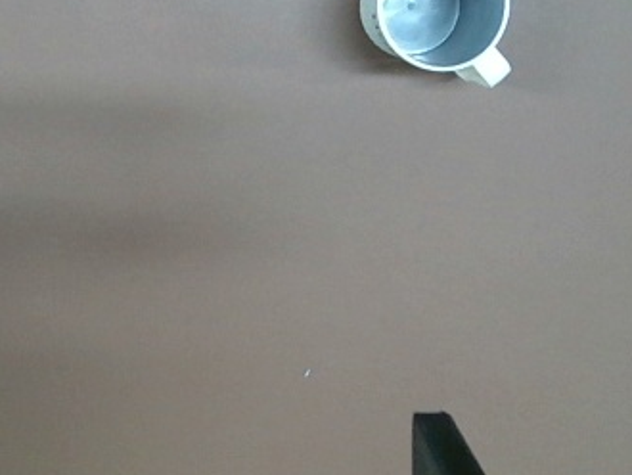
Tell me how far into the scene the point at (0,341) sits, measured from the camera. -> Approx. 0.586 m.
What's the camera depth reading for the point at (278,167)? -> Approx. 0.565 m.
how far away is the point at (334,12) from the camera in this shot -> Approx. 0.534 m.
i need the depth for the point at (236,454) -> Approx. 0.634 m.
